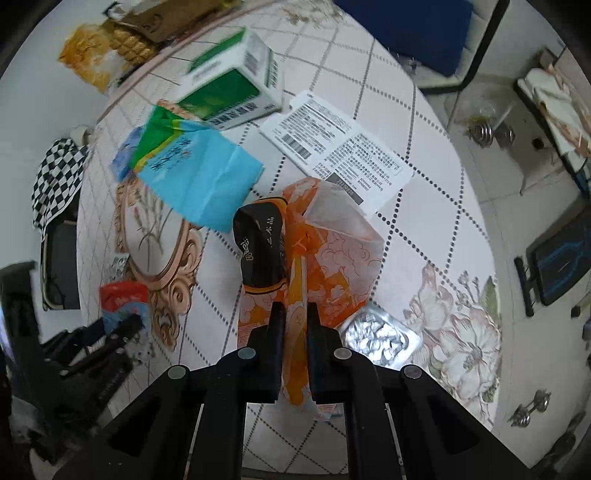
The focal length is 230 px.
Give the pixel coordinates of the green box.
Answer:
column 233, row 85
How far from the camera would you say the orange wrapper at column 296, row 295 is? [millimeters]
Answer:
108
